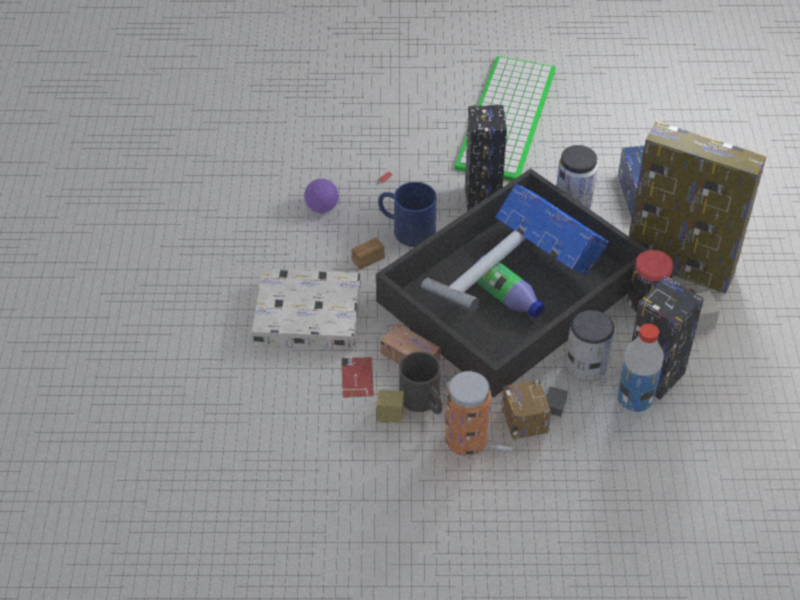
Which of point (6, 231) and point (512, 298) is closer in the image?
point (512, 298)

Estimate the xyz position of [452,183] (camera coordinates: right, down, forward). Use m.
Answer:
(0.103, -0.229, 2.688)

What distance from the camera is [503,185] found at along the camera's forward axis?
2.684 metres

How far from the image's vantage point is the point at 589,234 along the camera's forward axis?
95.13 inches

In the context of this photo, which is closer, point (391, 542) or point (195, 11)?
point (391, 542)

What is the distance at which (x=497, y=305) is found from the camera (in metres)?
2.475

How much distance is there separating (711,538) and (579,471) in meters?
0.235

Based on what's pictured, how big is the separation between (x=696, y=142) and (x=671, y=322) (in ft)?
1.109

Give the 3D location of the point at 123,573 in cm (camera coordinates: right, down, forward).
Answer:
(-42.9, 42.5, 211.8)

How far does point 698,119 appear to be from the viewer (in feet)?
9.221

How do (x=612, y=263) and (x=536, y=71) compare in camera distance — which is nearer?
(x=612, y=263)

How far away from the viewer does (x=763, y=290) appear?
250.1cm

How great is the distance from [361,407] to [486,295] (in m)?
0.336

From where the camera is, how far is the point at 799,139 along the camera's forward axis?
277.0 cm

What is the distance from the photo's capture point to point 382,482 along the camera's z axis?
2.228 metres

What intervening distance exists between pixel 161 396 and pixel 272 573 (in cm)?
40.4

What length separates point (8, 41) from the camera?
298.5 cm
